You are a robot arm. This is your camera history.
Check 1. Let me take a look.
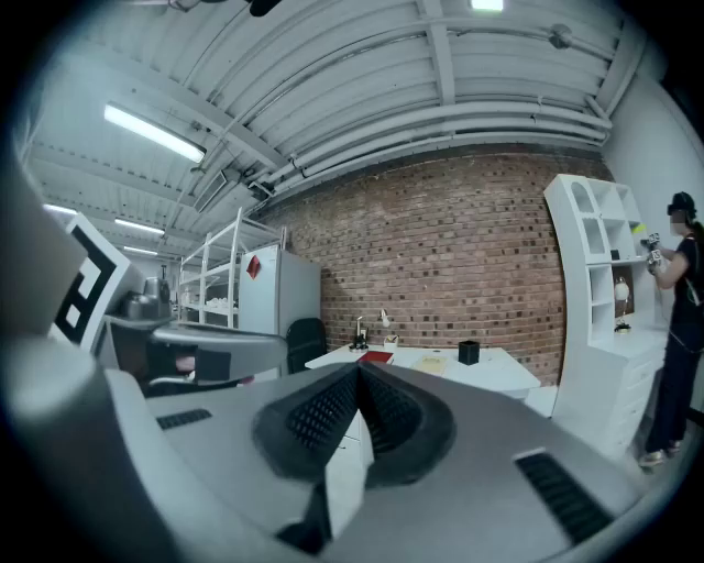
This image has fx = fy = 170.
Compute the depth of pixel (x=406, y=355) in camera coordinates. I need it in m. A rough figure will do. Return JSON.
{"result_m": 1.0}
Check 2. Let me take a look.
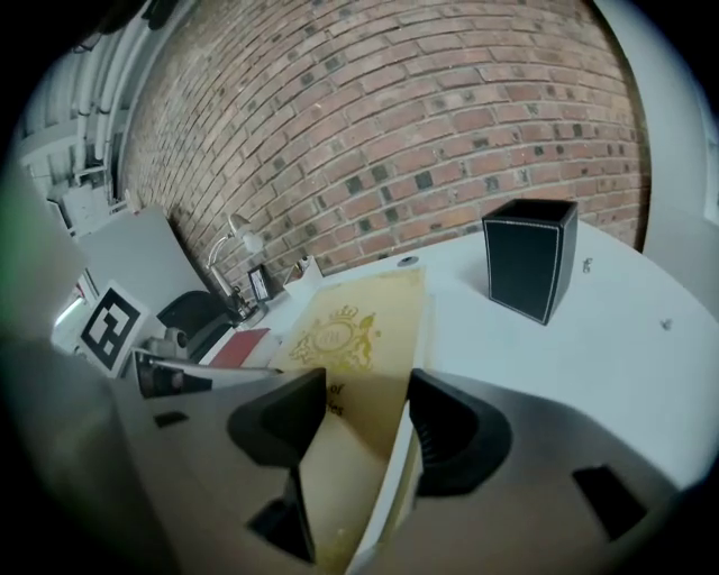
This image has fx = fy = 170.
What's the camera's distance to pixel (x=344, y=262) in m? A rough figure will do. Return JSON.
{"result_m": 0.6}
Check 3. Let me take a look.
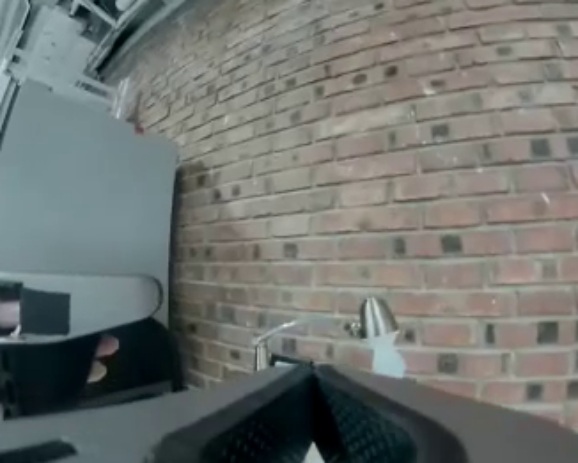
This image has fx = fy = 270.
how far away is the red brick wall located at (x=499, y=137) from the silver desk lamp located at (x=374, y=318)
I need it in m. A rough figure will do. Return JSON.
{"result_m": 0.4}
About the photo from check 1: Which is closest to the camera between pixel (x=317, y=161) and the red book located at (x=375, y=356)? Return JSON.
{"result": "red book located at (x=375, y=356)"}
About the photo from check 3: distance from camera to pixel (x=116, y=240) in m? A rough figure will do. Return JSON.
{"result_m": 0.6}
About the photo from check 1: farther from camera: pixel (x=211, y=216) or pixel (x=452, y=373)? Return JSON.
{"result": "pixel (x=211, y=216)"}
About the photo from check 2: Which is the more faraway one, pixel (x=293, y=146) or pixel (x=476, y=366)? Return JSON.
{"result": "pixel (x=293, y=146)"}
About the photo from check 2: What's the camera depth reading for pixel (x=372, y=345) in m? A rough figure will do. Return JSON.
{"result_m": 0.1}
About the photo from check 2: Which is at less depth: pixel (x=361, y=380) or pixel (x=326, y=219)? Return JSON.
{"result": "pixel (x=361, y=380)"}
